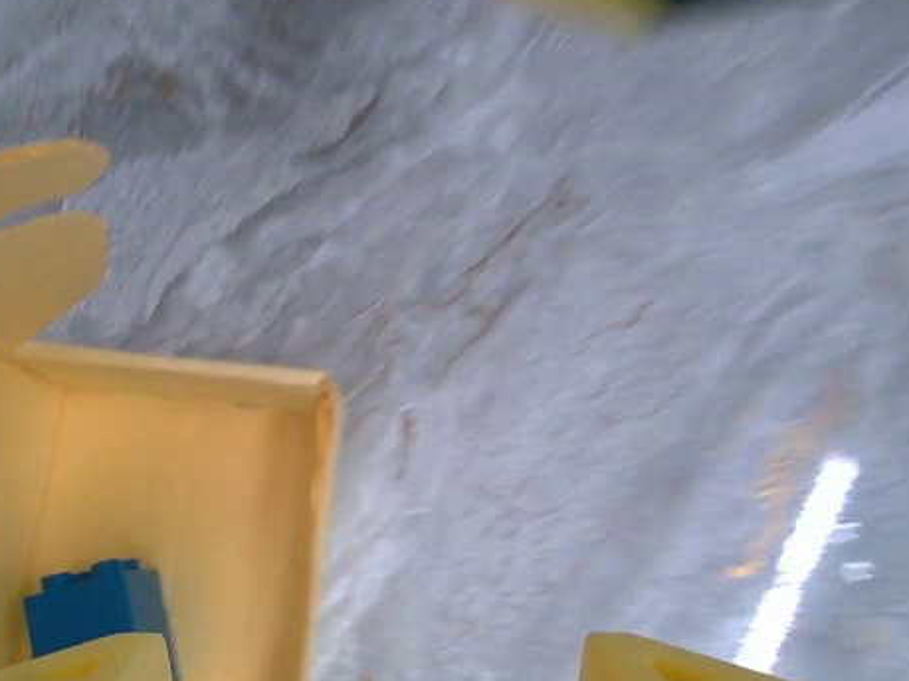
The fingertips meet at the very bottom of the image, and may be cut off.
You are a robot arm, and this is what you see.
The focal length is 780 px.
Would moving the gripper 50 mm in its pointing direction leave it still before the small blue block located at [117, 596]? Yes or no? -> yes
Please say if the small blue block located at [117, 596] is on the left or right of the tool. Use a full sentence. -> Horizontally, the small blue block located at [117, 596] is offset from the gripper to the left.
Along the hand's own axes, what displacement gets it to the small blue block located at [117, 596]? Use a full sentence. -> The TCP reaches the small blue block located at [117, 596] after a tool-frame translation of 74 mm left, 82 mm down and 108 mm forward.
